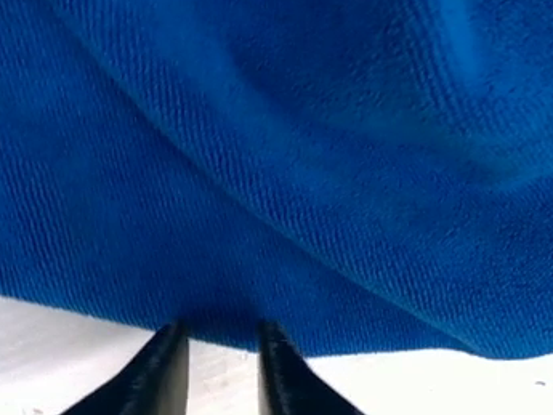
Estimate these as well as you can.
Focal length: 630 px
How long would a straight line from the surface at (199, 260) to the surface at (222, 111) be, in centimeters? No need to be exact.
Roughly 4 centimeters in a straight line.

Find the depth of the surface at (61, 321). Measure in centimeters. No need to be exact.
Estimated at 16 centimeters.

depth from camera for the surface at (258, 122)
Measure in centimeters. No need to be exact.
About 13 centimeters.

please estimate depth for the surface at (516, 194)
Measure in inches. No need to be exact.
Depth: 5 inches.

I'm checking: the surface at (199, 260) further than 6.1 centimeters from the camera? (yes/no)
Yes

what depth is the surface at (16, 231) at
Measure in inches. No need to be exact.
Its depth is about 5 inches.

